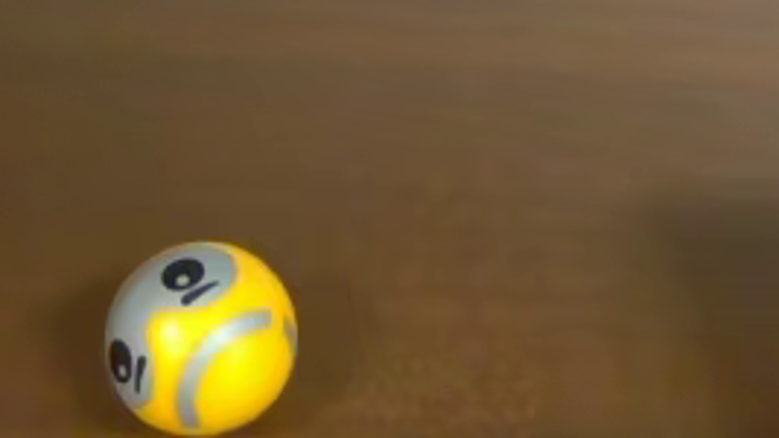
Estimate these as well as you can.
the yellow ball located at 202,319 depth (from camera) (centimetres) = 27.4
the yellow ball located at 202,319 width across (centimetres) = 5.7
